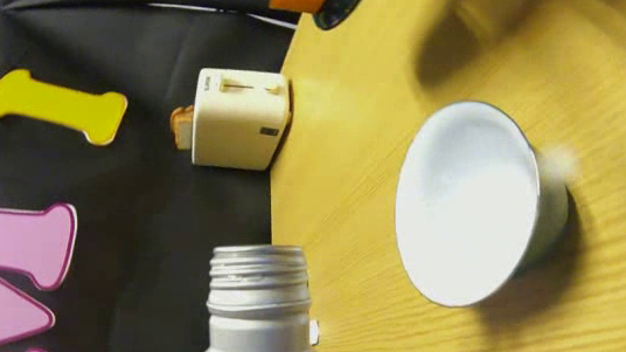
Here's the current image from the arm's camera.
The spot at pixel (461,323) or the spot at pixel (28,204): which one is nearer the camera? Should be the spot at pixel (461,323).
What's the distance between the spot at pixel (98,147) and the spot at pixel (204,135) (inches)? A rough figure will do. Estimated: 8in.
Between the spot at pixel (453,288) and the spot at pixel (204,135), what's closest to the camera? The spot at pixel (453,288) is in front.
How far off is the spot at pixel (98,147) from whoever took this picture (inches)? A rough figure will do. 25in from the camera.
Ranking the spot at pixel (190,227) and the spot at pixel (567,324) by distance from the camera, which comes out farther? The spot at pixel (190,227).
